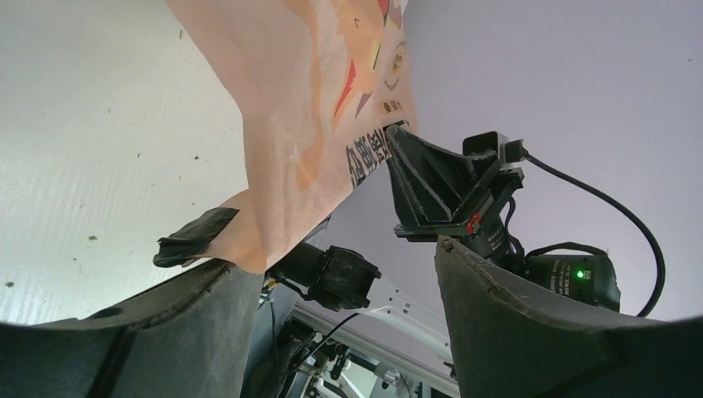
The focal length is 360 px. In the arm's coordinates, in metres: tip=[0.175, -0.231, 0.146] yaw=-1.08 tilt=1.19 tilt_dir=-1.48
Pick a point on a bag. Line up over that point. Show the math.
Bag: at (306, 57)
Where the gripper would land: (78, 127)
Offset right in the image ≈ 0.043 m
Offset up in the image ≈ 0.048 m
Image right, in the arm's axes = (cos(yaw), sin(yaw)) = (cos(-1.08), sin(-1.08)) = (0.471, -0.882)
Image up, in the arm's axes = (-sin(yaw), cos(yaw)) = (0.882, 0.471)
Move = offset right * image right + offset up * image up = 0.043 * (0.471, -0.882) + 0.048 * (0.882, 0.471) = (0.063, -0.015) m
New position = tip + move = (0.175, -0.231) + (0.063, -0.015) = (0.238, -0.246) m
Distance to move = sqrt(0.063^2 + (-0.015)^2) = 0.065 m
Lined up before moving (within 0.02 m)? 0.065 >= 0.02, so no
